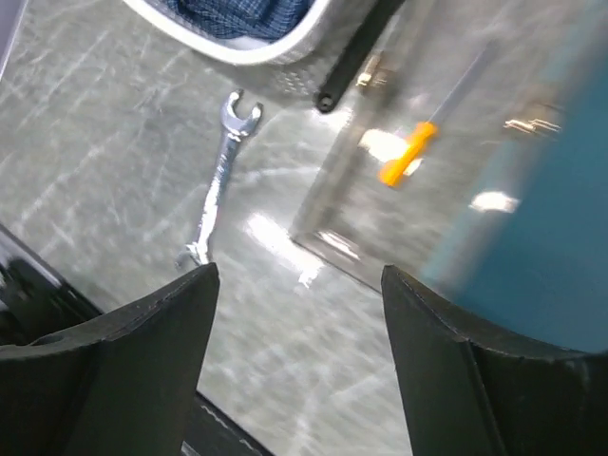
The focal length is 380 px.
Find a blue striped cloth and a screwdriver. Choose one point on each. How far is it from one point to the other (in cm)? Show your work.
Blue striped cloth: pixel (262, 19), depth ≈ 35.4 cm
Screwdriver: pixel (393, 170), depth ≈ 35.4 cm
Difference in the image plane ≈ 19.1 cm
Depth difference = 35.4 - 35.4 = 0.0 cm
Distance = sqrt(difference in the image plane^2 + depth difference^2) = sqrt(19.1^2 + 0.0^2) = 19.1 cm
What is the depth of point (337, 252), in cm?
39.5
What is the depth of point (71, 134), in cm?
48.1
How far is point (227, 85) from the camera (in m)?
0.414
